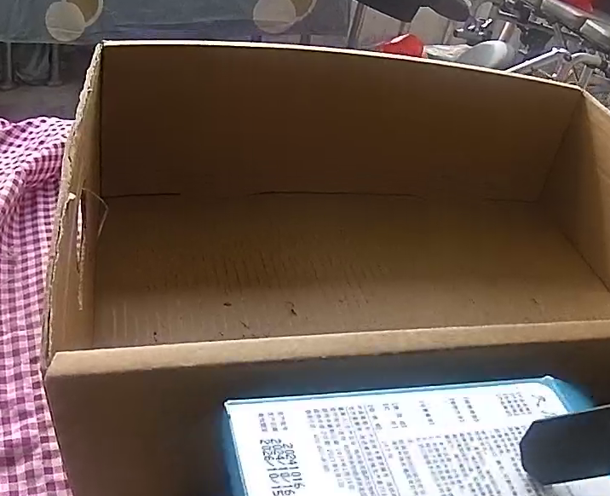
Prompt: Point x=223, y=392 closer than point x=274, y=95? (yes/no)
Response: Yes.

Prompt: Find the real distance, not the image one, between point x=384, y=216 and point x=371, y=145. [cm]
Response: 5.3 cm.

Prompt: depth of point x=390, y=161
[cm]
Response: 47.8 cm.

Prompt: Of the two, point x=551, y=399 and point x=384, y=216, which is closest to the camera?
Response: Point x=551, y=399.

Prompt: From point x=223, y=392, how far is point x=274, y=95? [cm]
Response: 28.3 cm.

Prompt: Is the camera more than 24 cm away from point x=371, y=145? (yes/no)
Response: Yes.

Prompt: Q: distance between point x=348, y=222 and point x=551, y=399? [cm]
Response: 26.7 cm.

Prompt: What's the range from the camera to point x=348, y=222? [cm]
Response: 45.4 cm.

